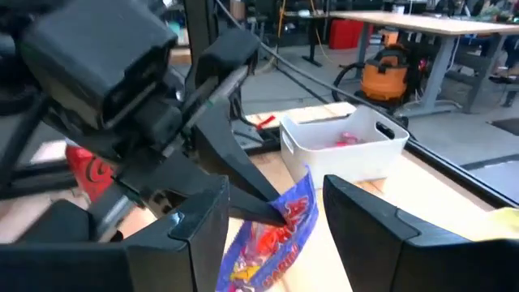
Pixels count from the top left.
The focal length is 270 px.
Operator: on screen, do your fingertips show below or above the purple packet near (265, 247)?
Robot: Above
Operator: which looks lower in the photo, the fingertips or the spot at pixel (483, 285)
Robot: The spot at pixel (483, 285)
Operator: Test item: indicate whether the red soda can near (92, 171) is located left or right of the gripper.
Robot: Left
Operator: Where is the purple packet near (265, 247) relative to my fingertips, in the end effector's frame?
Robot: 0.007m left, 0.052m down and 0.024m forward
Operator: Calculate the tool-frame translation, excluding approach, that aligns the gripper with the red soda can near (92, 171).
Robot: 0.223m left and 0.095m down
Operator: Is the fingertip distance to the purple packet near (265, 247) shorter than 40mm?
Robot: No
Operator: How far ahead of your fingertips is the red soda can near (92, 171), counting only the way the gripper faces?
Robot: Around 0.206m
